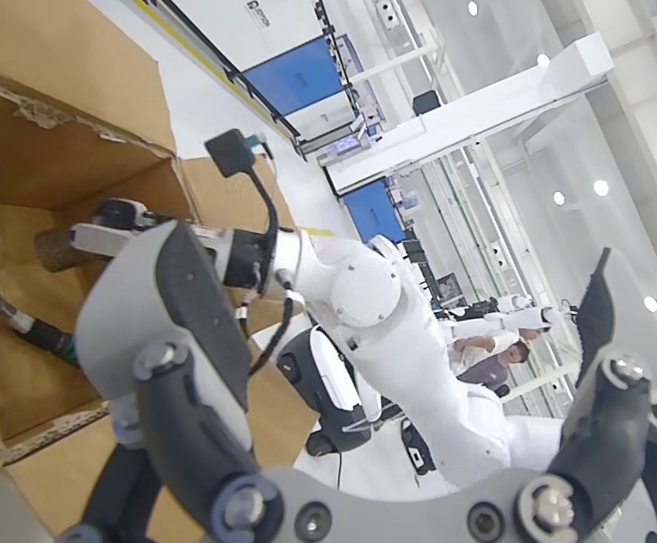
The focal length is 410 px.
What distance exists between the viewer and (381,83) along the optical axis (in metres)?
6.25

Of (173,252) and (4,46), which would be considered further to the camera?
(4,46)

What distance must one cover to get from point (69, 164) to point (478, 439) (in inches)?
19.45

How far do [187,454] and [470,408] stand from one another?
41.9 cm

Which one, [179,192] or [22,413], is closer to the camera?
[22,413]

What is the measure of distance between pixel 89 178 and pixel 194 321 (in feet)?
1.51

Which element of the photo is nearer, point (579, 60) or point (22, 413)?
point (22, 413)

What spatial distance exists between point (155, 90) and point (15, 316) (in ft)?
0.88

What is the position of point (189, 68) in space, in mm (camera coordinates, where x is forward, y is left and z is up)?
(3122, 1040, 1514)

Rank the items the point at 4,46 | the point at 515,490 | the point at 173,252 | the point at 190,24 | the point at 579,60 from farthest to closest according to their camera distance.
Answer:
the point at 579,60, the point at 190,24, the point at 4,46, the point at 173,252, the point at 515,490

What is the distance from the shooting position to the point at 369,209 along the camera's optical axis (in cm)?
695.6

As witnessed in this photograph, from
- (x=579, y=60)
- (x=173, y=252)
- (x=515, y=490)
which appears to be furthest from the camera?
(x=579, y=60)

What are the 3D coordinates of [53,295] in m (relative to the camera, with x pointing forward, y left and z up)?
(0.477, 0.285, -0.023)

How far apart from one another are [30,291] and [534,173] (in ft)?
23.79

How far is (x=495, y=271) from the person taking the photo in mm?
6809

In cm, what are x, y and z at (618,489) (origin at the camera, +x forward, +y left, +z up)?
(6.0, -4.6, -3.5)

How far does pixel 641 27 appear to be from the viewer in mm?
3867

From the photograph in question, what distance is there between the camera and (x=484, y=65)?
5.88 m

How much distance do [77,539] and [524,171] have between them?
7.44 meters

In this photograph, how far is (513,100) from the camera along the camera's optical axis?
16.638ft

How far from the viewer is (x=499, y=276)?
6.80 meters

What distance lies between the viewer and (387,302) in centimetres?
41.4

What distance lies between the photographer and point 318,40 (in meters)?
3.83
